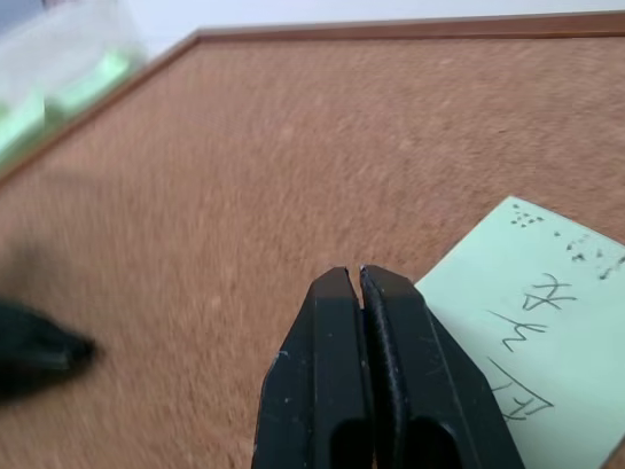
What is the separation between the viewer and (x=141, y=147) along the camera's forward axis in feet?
0.72

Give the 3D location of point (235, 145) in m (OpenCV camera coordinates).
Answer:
(-0.033, -0.038, 0.193)

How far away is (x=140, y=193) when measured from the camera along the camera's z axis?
0.19 meters

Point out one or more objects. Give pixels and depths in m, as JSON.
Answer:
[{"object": "small pale green paper note", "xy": [556, 331], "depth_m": 0.096}]

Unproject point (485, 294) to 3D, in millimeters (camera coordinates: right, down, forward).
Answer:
(41, 14, 107)

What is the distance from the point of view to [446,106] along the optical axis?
16.9 cm

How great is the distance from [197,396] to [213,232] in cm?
6.0

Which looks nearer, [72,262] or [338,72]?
[72,262]

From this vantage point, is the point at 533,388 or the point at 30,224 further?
the point at 30,224

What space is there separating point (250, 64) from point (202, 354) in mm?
187

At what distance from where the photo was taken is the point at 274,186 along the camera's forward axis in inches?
6.43

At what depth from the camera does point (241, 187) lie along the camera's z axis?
0.554 ft

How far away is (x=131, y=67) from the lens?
0.33 m

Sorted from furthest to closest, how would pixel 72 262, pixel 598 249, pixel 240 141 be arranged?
pixel 240 141 > pixel 72 262 > pixel 598 249

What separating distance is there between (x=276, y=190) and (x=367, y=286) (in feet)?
0.26

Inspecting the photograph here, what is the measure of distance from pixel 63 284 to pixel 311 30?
0.622 ft

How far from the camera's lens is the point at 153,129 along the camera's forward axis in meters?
0.23

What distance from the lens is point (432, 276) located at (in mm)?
115
